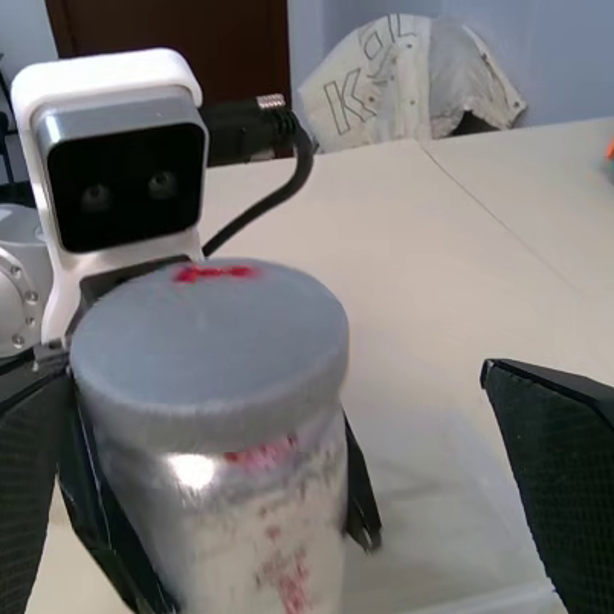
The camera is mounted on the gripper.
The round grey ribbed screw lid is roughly 1.9 inches across.
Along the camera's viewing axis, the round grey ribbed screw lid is 3.9 inches out.
